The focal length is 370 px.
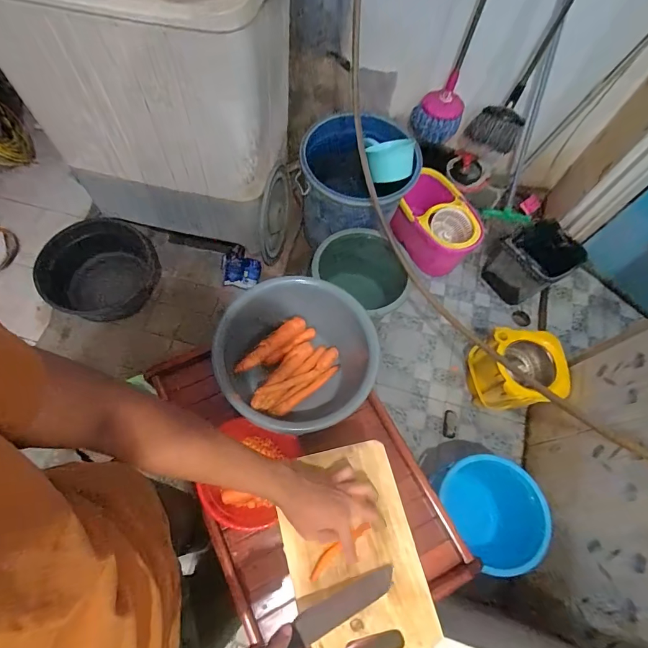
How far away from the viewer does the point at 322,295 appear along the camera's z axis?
0.785 m

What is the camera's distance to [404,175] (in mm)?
1404

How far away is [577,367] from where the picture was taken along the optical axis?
1276 mm

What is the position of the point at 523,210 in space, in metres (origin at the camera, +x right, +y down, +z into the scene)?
(0.900, -0.505, 1.836)

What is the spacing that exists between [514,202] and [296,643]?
6.259ft

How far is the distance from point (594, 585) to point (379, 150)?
1451 millimetres

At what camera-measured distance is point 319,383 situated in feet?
2.597

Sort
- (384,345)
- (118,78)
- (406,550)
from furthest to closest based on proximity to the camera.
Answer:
1. (384,345)
2. (118,78)
3. (406,550)

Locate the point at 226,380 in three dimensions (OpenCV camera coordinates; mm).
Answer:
(-175, 102, 647)

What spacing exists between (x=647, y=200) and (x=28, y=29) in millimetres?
1909

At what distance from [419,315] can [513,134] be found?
0.771 m

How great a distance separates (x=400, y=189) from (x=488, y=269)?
0.538 m

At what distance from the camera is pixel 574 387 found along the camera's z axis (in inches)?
48.87

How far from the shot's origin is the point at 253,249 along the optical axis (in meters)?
1.524

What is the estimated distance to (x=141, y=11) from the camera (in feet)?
2.521

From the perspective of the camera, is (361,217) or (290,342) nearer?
(290,342)

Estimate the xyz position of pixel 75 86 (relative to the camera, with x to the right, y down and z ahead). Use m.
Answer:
(-0.629, -0.591, 0.948)

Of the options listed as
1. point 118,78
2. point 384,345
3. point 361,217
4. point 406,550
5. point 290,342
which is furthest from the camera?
point 384,345

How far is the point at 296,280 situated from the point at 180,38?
0.570m

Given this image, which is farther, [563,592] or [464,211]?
[464,211]

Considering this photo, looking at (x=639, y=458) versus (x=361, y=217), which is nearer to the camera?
(x=639, y=458)

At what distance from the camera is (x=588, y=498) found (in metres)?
1.042

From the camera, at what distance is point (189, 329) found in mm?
1548
